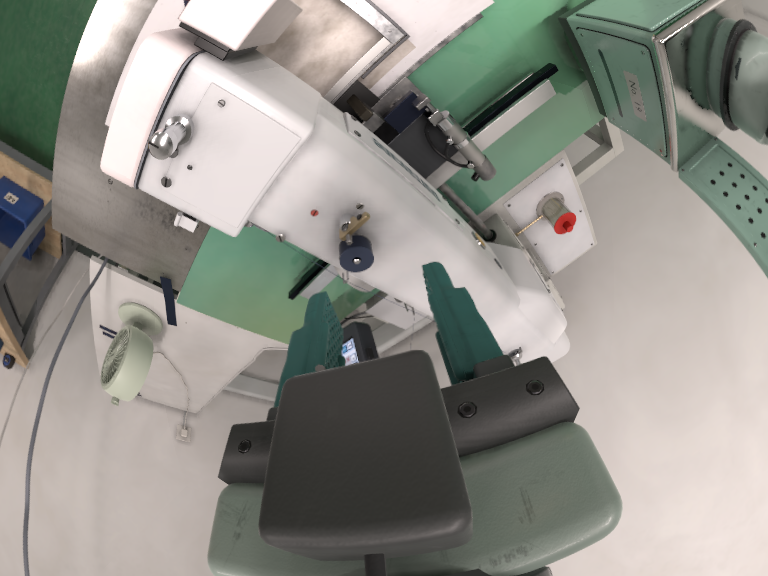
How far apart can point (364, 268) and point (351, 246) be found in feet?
0.080

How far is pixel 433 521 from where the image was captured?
2.8 centimetres

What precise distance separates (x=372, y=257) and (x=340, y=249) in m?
0.026

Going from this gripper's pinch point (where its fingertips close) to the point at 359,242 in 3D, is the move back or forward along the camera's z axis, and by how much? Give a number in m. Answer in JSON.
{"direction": "forward", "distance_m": 0.062}

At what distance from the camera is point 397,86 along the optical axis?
1.144 feet

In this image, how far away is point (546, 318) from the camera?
1.435 feet

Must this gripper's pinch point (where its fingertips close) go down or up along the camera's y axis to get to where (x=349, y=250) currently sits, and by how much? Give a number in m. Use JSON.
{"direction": "up", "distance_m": 0.034}

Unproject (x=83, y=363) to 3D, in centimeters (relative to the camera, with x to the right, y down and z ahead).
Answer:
(-154.9, 38.9, 90.0)

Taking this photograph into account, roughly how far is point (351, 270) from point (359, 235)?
2.9cm

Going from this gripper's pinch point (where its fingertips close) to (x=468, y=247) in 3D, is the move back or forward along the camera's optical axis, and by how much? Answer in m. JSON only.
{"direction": "forward", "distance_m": 0.137}

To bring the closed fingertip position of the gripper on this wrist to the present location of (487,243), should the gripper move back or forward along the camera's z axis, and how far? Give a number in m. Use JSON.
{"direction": "forward", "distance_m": 0.278}

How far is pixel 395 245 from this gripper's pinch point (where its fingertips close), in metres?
0.099

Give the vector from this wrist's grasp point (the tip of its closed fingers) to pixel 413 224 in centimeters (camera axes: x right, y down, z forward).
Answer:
(2.6, -5.8, 7.9)

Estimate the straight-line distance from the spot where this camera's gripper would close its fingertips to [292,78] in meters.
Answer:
0.197

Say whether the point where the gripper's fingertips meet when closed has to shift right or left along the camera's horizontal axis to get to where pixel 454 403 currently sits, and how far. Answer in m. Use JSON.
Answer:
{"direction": "right", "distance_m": 0.019}

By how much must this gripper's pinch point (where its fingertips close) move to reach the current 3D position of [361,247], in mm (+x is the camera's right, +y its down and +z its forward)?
(-15, -36, 58)

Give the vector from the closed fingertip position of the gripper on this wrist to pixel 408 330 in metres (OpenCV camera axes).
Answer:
(0.109, 0.180, 1.111)

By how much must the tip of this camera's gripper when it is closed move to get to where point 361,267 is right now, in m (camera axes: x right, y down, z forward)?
(-0.016, -0.022, 0.074)

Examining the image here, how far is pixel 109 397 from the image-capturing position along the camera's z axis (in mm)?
944

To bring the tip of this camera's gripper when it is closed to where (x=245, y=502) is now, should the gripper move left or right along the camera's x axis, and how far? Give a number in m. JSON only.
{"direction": "left", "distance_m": 0.031}
